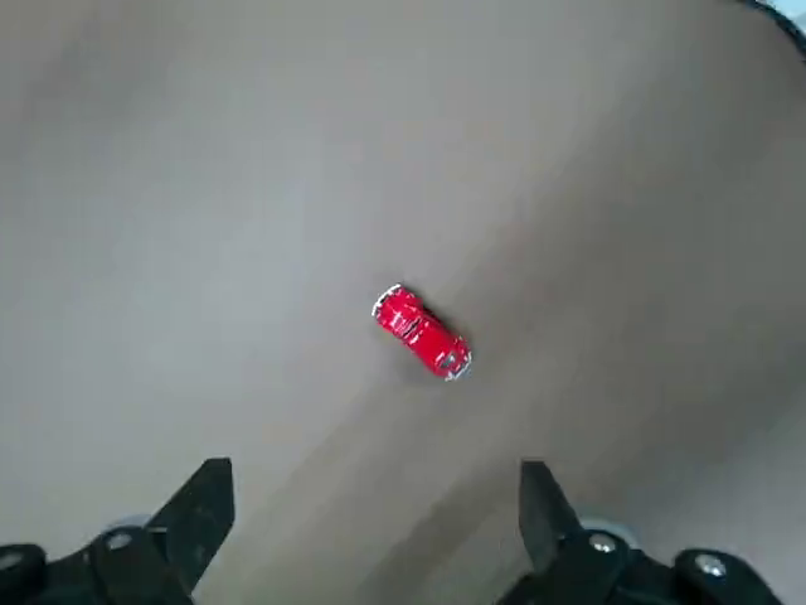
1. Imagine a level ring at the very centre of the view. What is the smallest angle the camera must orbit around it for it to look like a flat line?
about 81°
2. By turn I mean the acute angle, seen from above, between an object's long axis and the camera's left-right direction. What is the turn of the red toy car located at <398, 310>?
about 43°
